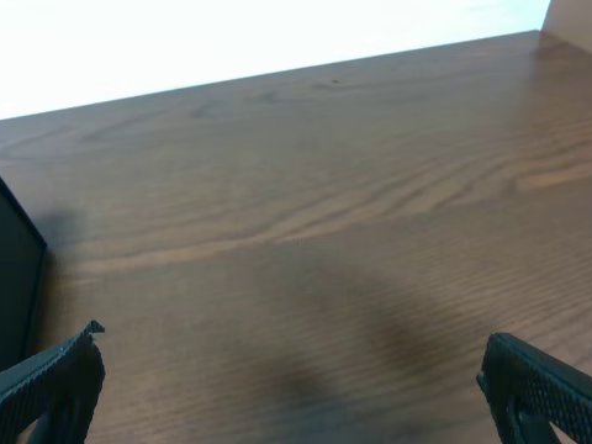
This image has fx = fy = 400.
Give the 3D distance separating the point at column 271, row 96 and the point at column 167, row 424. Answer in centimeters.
41.6 cm

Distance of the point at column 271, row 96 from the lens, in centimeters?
53.0 cm

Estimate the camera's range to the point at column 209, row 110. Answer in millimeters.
513 mm

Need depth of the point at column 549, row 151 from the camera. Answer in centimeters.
39.7 cm

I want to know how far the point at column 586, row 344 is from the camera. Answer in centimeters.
24.7 cm

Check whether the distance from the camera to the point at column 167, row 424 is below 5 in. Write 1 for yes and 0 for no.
0

